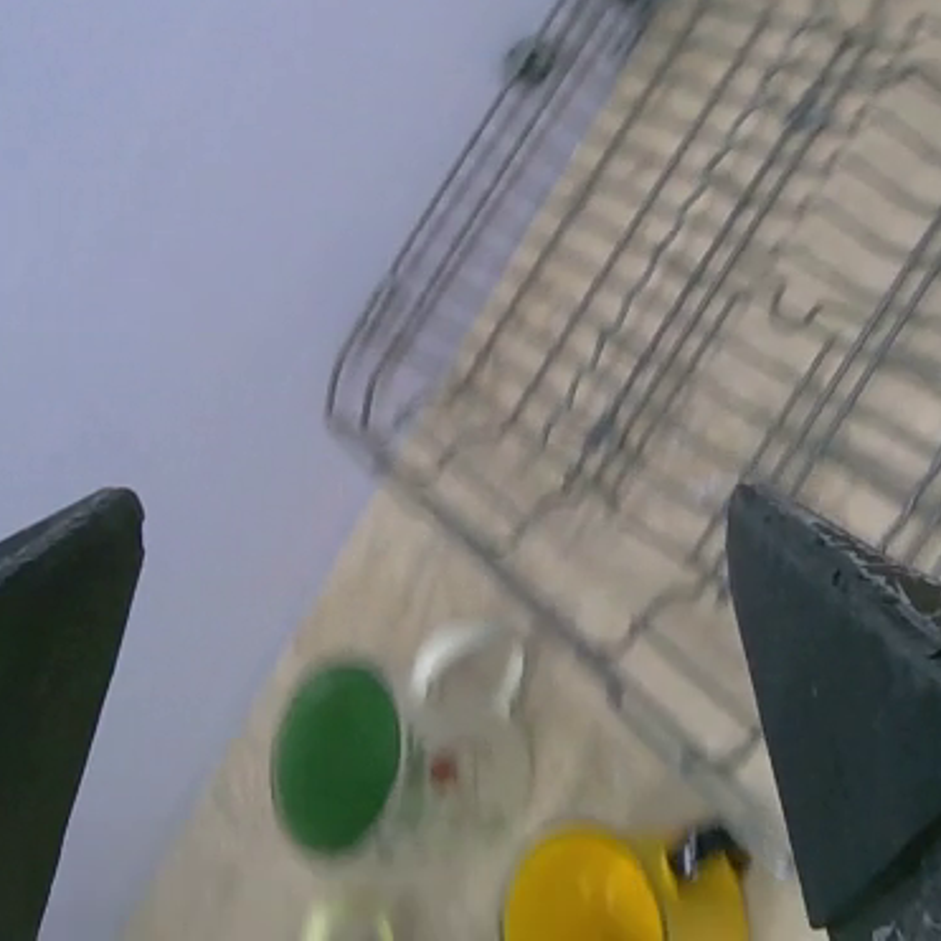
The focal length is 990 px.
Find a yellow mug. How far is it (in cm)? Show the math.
Position in the image: (594, 883)
Opposite edges: (511, 882), (741, 882)
Span in pixels = 741 − 511 = 230 px
Actual span ≈ 10.8 cm
Depth = focal length × actual span ÷ span in pixels = 990 × 10.8 ÷ 230 = 46.5 cm
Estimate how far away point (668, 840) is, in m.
0.449
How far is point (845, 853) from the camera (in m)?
0.102
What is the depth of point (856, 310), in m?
0.541
